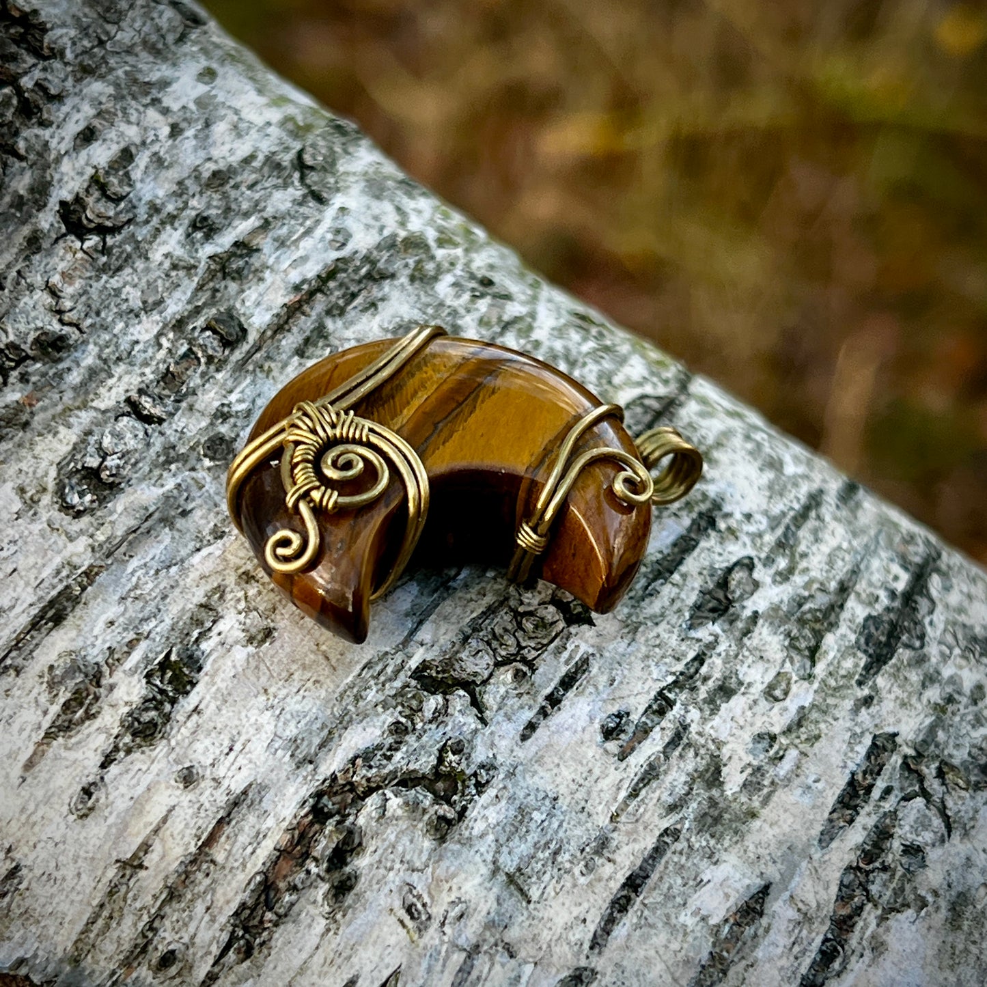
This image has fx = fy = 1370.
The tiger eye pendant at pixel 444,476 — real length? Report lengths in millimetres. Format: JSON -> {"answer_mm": 36}
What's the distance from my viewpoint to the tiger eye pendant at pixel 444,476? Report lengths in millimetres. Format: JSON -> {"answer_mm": 104}
